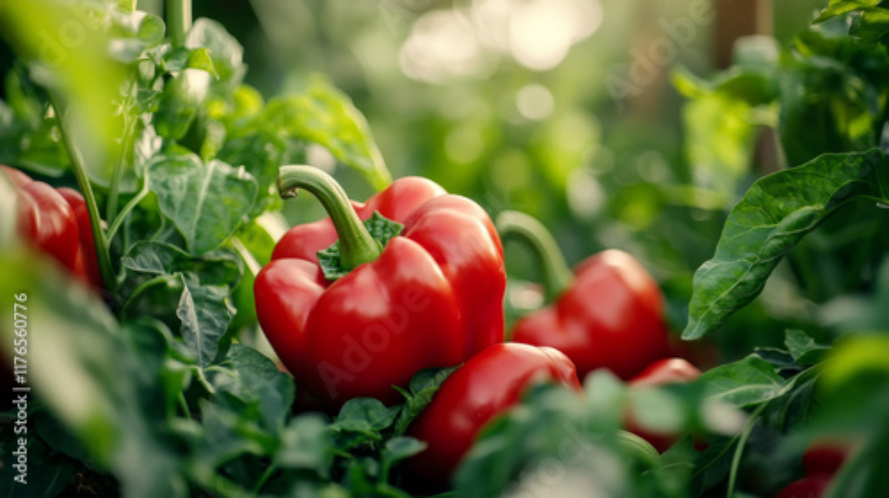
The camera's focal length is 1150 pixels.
distance from camera to the pepper stalk at <335, 210> in metres?
Answer: 0.397m
Under 0.2m from the camera, the ripe red pepper at <381, 289>? True or false?
Answer: false
depth of point <297, 340>
I need it in metres.
Answer: 0.383m
Is the broad green leaf at <329, 128> at a shallower depth than the plant stem at <88, 200>? True or false?
Answer: false
